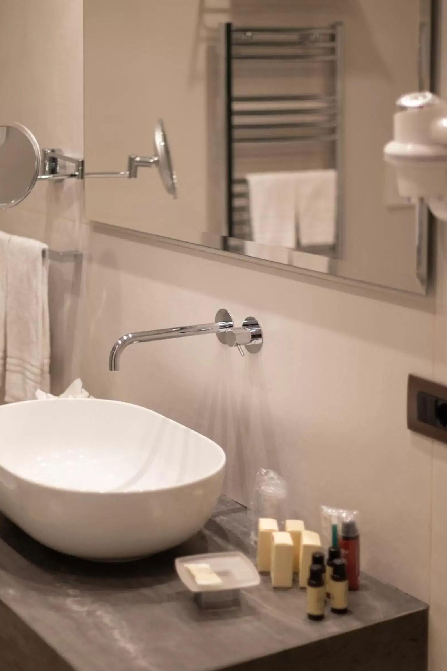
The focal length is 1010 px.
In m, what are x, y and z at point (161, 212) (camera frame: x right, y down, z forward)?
(-0.13, -0.26, 2.16)

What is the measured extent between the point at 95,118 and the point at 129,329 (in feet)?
1.68

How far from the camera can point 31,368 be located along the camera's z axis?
2.64 metres

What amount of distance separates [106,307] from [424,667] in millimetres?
1212

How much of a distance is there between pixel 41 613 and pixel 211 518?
0.45 metres

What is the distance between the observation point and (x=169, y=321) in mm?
2205

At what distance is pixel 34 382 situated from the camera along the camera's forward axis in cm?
264

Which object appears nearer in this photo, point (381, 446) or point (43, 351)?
point (381, 446)

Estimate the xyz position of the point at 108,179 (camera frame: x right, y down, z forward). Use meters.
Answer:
(-0.27, -0.37, 2.36)

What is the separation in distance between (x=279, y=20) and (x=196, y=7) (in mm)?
313

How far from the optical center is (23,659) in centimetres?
153

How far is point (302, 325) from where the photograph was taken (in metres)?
1.76

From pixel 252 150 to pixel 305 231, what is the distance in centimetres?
23

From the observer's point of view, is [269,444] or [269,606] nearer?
[269,606]

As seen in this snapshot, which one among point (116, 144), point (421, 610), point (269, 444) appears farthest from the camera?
point (116, 144)

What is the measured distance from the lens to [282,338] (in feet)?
5.96

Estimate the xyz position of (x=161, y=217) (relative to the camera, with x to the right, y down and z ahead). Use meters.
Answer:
(-0.13, -0.25, 2.16)

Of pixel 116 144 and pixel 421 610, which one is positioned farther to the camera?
pixel 116 144

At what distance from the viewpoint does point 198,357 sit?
6.87ft

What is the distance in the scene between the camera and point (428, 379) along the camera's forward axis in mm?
1495

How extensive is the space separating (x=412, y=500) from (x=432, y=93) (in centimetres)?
61

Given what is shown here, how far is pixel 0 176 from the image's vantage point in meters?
2.45

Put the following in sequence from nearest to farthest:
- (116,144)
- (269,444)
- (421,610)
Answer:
(421,610), (269,444), (116,144)
